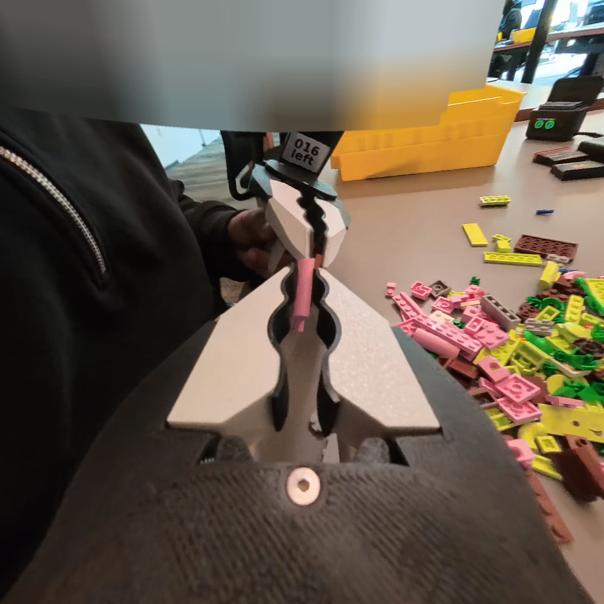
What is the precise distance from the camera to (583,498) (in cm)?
13.6

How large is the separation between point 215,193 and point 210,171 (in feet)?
3.258

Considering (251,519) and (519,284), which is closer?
(251,519)

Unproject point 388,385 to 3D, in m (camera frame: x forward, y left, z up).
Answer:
(0.073, -0.023, -0.022)

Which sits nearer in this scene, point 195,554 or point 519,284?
point 195,554

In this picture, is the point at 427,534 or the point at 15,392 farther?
the point at 15,392

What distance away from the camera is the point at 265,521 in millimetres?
47

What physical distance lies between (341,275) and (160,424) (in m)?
0.263

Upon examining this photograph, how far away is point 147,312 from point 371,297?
19.9cm

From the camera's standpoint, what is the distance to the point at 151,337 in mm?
216

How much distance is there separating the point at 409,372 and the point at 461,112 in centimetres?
50.9

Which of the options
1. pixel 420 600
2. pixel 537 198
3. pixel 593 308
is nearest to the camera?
pixel 420 600

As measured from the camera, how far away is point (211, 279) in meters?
0.352

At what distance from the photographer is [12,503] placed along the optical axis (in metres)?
0.138

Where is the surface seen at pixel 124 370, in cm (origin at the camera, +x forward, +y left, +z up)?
(19.3, 12.1, -4.6)

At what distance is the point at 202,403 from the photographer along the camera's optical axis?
0.227ft

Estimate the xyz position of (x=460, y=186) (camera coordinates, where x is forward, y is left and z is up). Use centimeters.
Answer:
(43.3, -25.2, 18.5)

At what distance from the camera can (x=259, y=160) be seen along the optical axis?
3.796ft

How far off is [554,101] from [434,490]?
773 millimetres

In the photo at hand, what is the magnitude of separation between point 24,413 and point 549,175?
63.2cm

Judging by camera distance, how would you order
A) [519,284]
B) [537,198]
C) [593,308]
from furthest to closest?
[537,198] → [519,284] → [593,308]

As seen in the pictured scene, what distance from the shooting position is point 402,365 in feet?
0.260

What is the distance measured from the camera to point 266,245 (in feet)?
0.914
